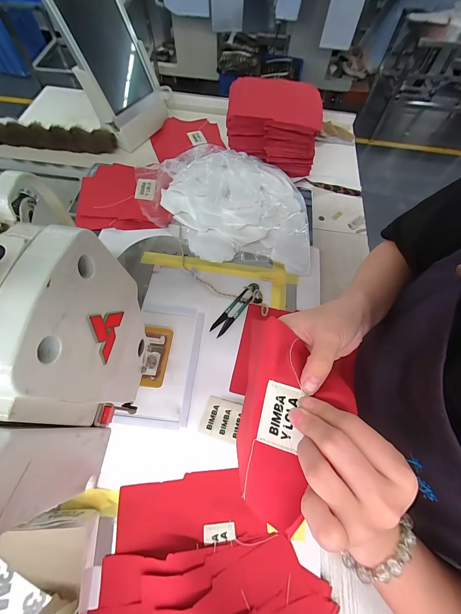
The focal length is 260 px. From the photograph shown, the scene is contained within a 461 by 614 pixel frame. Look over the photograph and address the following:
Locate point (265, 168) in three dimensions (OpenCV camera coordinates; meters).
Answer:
(0.064, -0.255, 0.478)

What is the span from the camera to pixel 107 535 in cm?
28.1

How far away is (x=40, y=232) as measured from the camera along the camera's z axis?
0.138 m

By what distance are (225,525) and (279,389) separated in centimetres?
20.5

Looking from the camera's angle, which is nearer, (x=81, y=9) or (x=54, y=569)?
(x=54, y=569)

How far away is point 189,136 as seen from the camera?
2.006ft

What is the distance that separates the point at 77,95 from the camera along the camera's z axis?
62.4 centimetres

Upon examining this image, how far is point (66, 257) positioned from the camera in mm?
133

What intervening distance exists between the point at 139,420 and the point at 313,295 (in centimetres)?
32.2

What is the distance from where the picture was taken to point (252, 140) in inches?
20.28

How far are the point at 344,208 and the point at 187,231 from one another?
33.8cm

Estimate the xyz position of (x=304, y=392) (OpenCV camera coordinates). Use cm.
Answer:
(5.8, 6.7, 20.0)

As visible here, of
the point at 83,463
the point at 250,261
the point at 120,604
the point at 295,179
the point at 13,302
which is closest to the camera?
the point at 13,302

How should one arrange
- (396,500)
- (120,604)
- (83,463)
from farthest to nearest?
(120,604) > (83,463) > (396,500)

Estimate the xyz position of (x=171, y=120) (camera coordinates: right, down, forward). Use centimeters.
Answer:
(-13.8, -43.5, 60.9)

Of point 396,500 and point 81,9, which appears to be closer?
point 396,500

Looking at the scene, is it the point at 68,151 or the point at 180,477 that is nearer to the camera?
the point at 180,477

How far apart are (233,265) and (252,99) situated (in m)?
0.397

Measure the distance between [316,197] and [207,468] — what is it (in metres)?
0.546

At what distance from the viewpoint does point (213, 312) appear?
1.322ft

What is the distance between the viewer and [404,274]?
0.308 m

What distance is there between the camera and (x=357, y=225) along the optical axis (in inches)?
20.68

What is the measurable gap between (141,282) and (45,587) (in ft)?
1.188
